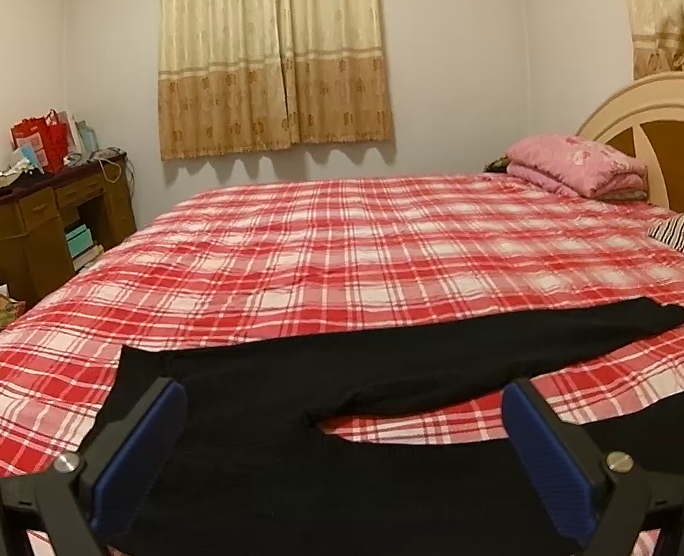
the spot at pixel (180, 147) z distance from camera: 222 centimeters
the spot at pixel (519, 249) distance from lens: 76 centimeters
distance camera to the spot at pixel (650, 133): 106 centimeters
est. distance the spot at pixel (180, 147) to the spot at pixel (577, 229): 228 centimeters
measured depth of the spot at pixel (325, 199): 121 centimeters
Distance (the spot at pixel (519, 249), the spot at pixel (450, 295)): 28 centimeters
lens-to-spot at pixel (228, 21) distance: 190 centimeters
